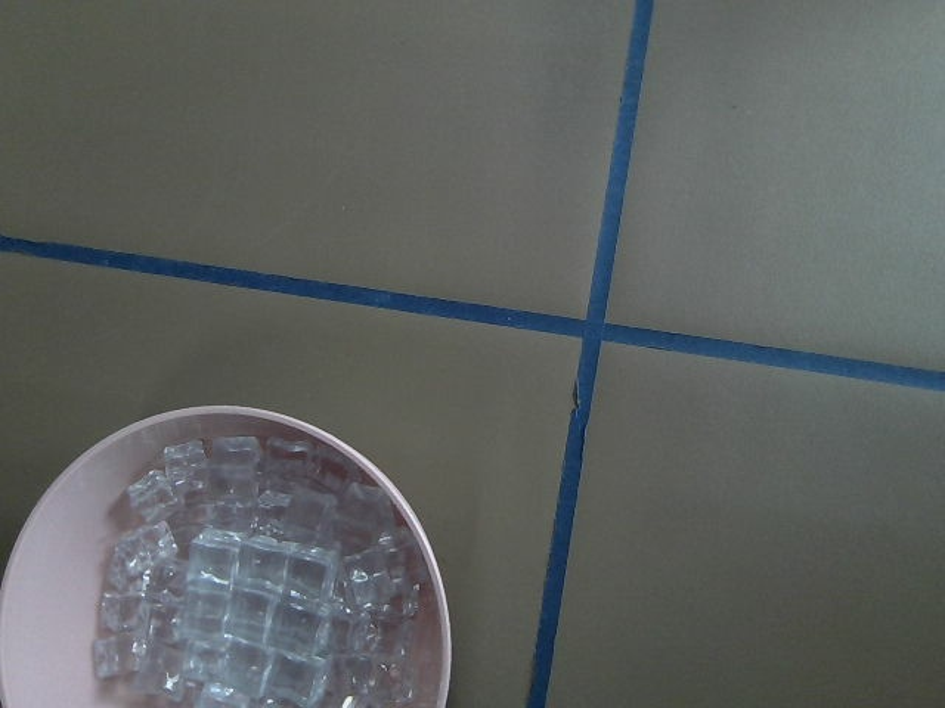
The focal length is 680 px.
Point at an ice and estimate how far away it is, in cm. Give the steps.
Pixel: (115, 652)
Endpoints: (94, 659), (140, 650)
Size in pixels = √((140 − 94)² + (659 − 650)²) = 47 px
True size ≈ 2.4 cm
Depth = focal length × true size / size in pixels = 680 × 2.4 / 47 = 34.7 cm
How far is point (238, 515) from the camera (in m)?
0.34
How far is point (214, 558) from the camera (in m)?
0.33
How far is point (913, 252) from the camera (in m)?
0.37
